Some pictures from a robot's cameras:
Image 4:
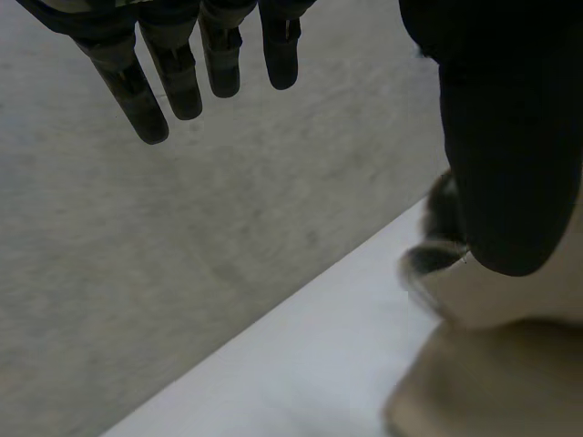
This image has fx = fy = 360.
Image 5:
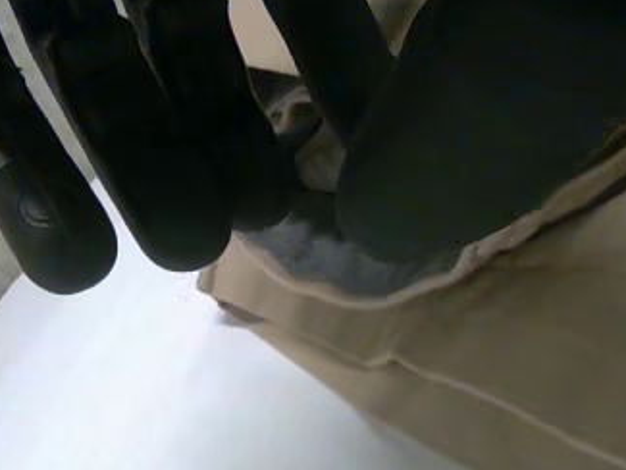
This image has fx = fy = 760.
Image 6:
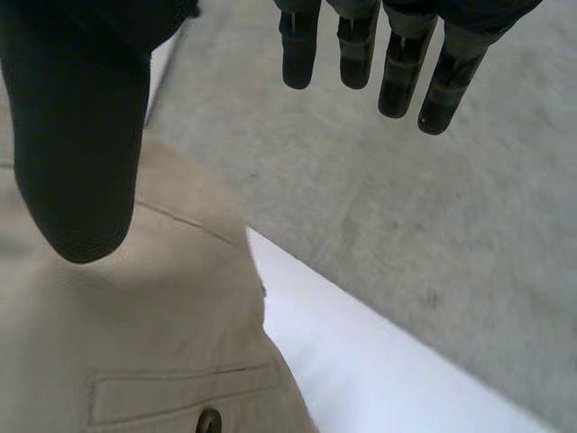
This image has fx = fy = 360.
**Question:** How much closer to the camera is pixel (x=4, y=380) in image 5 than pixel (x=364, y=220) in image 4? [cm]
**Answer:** 28.9 cm.

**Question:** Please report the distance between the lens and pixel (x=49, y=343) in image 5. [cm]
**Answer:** About 47.1 cm.

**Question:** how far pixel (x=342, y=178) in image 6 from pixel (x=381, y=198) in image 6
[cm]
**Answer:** About 8.4 cm.

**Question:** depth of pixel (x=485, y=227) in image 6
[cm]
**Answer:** About 55.3 cm.

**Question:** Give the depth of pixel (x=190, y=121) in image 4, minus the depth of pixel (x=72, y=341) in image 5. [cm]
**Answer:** 18.2 cm.

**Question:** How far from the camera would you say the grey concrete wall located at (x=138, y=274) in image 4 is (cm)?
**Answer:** About 56.9 cm.

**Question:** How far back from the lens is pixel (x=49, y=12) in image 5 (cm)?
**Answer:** About 12.7 cm.

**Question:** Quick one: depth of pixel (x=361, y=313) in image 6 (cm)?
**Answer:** About 59.6 cm.

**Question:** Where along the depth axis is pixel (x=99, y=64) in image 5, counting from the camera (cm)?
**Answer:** About 12.8 cm.

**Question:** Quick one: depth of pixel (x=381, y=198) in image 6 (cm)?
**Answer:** About 63.1 cm.

